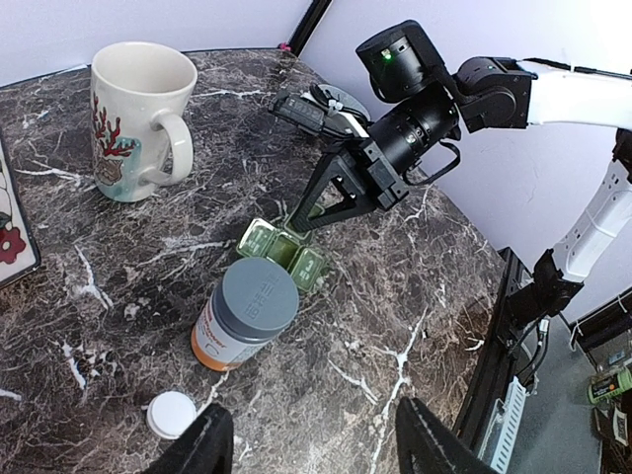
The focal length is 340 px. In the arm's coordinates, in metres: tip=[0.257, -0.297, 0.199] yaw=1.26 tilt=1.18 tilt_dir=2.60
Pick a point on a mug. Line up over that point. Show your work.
Mug: at (143, 81)
Spot straight below the gripper: (199, 447)
Offset right in the image ~ -0.135 m
Offset up in the image ~ 0.267 m
Image right, in the arm's axes = (cos(yaw), sin(yaw)) = (cos(1.26), sin(1.26)) = (0.306, 0.952)
Image up, in the arm's axes = (-sin(yaw), cos(yaw)) = (-0.952, 0.306)
Move = offset right * image right + offset up * image up = -0.135 * (0.306, 0.952) + 0.267 * (-0.952, 0.306) = (-0.295, -0.047) m
Target = tip + move = (0.257, -0.297) + (-0.295, -0.047) = (-0.038, -0.344) m
Length of the move = sqrt((-0.295)**2 + (-0.047)**2) = 0.299 m
Lined up before moving (within 0.02 m)? 0.299 >= 0.02, so no
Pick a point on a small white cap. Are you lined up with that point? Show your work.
Small white cap: at (172, 412)
Spot straight below the gripper: (199, 447)
Offset right in the image ~ -0.030 m
Offset up in the image ~ 0.016 m
Image right, in the arm's axes = (cos(yaw), sin(yaw)) = (cos(1.26), sin(1.26)) = (0.306, 0.952)
Image up, in the arm's axes = (-sin(yaw), cos(yaw)) = (-0.952, 0.306)
Move = offset right * image right + offset up * image up = -0.030 * (0.306, 0.952) + 0.016 * (-0.952, 0.306) = (-0.024, -0.024) m
Target = tip + move = (0.257, -0.297) + (-0.024, -0.024) = (0.233, -0.321) m
Length of the move = sqrt((-0.024)**2 + (-0.024)**2) = 0.034 m
Lined up (within 0.02 m)? 0.034 >= 0.02, so no
